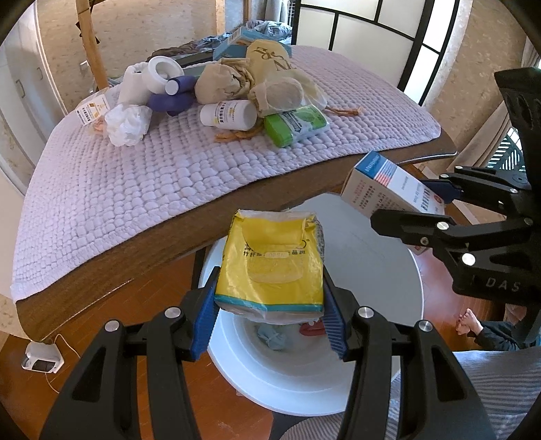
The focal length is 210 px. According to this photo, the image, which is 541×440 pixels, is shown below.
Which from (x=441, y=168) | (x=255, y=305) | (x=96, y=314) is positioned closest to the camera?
(x=255, y=305)

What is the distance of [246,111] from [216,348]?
0.24m

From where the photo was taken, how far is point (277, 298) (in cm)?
9.6

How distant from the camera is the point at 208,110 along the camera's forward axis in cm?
18.8

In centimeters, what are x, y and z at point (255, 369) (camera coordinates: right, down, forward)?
(-2.0, 19.7, 23.0)

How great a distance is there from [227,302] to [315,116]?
7.54 inches

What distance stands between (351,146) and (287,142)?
0.07m

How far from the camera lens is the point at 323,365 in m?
0.28

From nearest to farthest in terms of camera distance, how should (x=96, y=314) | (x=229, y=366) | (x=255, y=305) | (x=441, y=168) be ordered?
(x=255, y=305) → (x=229, y=366) → (x=96, y=314) → (x=441, y=168)

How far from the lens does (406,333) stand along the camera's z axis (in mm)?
66

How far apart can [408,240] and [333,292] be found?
5.6 centimetres

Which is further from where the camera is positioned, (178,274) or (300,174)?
(178,274)

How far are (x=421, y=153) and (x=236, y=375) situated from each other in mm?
350

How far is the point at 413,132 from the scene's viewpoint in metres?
0.24

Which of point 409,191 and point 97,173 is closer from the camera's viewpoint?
point 409,191

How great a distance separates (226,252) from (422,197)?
0.13 meters

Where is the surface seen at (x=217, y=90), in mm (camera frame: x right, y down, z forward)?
(-52, -128, 177)

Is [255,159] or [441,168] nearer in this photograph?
[255,159]

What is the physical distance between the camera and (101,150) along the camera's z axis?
0.628ft

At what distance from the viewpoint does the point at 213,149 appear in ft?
0.62

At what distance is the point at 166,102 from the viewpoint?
0.17 meters

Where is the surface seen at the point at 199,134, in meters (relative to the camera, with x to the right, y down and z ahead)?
(-0.075, -0.090, 0.202)

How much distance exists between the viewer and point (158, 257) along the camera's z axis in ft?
0.46
